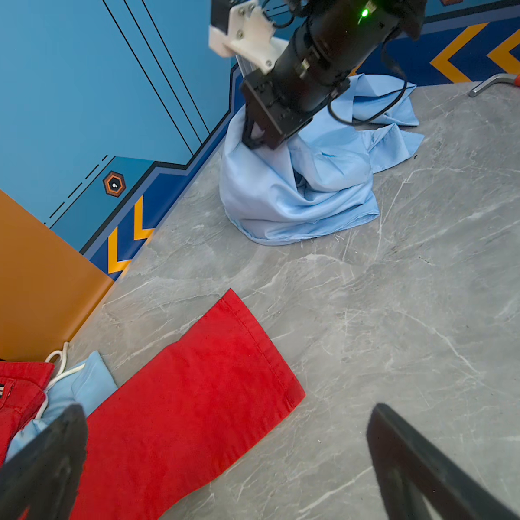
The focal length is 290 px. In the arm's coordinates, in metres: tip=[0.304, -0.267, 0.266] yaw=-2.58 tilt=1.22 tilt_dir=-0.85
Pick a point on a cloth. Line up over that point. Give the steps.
Cloth: pixel (217, 388)
Where the gripper would land: (340, 490)
Gap right in the picture ~ -0.123 m
Gap up in the picture ~ 0.099 m
Picture right, in the arm's axes = (cos(yaw), sin(yaw)) = (cos(-2.58), sin(-2.58)) = (-0.846, -0.533)
Picture up, in the arm's axes = (-sin(yaw), cos(yaw)) = (0.533, -0.846)
Move = gap right * picture right + gap up * picture up = -0.123 * (-0.846, -0.533) + 0.099 * (0.533, -0.846) = (0.157, -0.018) m
New position = tip + move = (0.304, -0.267) + (0.157, -0.018) = (0.461, -0.285) m
Length of the move = sqrt(0.157**2 + (-0.018)**2) = 0.158 m
Lined up before moving (within 0.02 m)? 0.158 >= 0.02, so no
